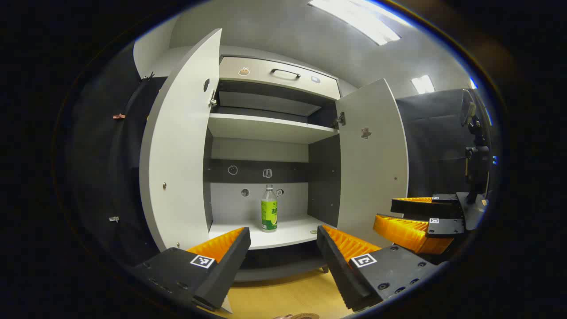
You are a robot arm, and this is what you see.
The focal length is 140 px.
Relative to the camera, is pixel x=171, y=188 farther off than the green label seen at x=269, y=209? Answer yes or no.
no
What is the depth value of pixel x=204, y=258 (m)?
0.068 metres or so.
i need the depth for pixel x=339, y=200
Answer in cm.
Close to 49.7 centimetres.
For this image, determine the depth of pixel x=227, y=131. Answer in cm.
52.5 centimetres, roughly.
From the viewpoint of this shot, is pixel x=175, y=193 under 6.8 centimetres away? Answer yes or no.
no
